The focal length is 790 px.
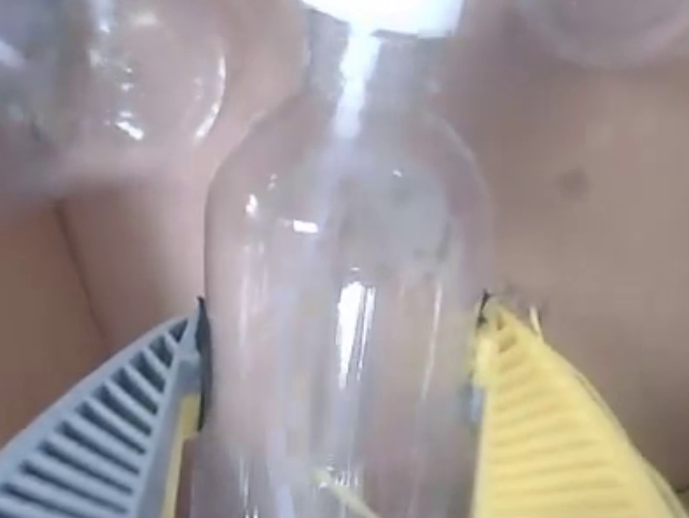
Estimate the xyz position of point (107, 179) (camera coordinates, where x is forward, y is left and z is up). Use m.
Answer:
(0.166, 0.050, 0.017)

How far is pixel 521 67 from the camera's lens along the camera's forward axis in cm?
16.0

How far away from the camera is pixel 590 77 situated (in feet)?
0.52

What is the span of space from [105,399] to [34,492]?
20mm

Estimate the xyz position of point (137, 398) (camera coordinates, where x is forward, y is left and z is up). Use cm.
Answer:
(10.9, 2.8, -1.9)

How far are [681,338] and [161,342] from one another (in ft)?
0.36

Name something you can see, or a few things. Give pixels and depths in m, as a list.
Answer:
- box (133,251): 0.168 m

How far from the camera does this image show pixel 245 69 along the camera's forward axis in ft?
0.53

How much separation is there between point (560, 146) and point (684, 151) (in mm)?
24

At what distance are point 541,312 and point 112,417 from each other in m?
0.10

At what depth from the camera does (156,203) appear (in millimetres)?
167

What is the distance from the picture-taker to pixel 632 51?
0.16m

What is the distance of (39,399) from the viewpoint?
0.440 ft

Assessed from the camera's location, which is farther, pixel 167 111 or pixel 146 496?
pixel 167 111

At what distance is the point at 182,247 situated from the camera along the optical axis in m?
0.17

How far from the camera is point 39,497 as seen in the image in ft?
0.29
